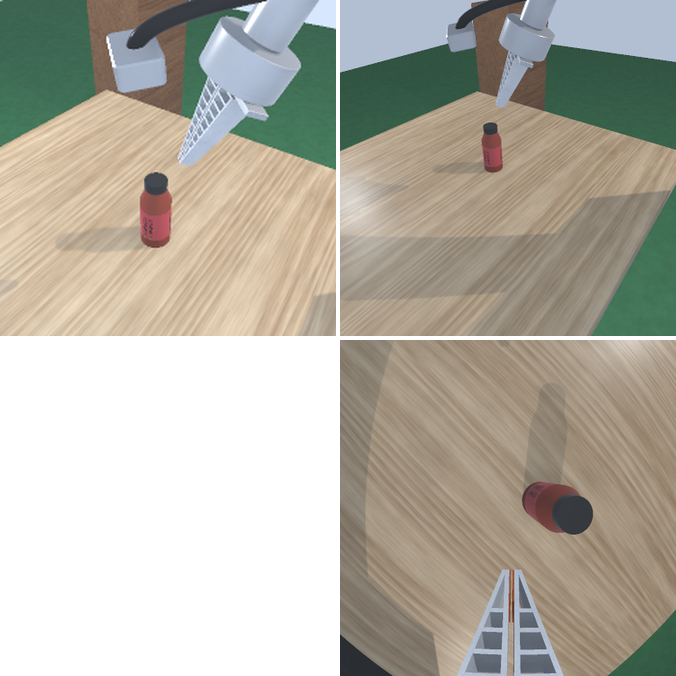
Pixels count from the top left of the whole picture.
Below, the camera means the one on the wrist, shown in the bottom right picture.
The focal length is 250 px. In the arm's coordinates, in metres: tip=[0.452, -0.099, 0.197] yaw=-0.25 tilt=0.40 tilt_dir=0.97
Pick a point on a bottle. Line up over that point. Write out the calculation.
Bottle: at (558, 507)
Going straight down, the gripper lands at: (489, 516)
Offset right in the picture: about 0.045 m
Offset up in the picture: about 0.024 m
Picture right, in the arm's axes = (cos(yaw), sin(yaw)) = (cos(-0.25), sin(-0.25)) = (0.969, -0.247)
Picture up, in the arm's axes = (-sin(yaw), cos(yaw)) = (0.247, 0.969)
Move = offset right * picture right + offset up * picture up = 0.045 * (0.969, -0.247) + 0.024 * (0.247, 0.969) = (0.050, 0.012) m
New position = tip + move = (0.452, -0.099) + (0.050, 0.012) = (0.502, -0.087) m
Length of the move = sqrt(0.050^2 + 0.012^2) = 0.051 m
Lined up already (within 0.02 m)? 0.051 >= 0.02, so no
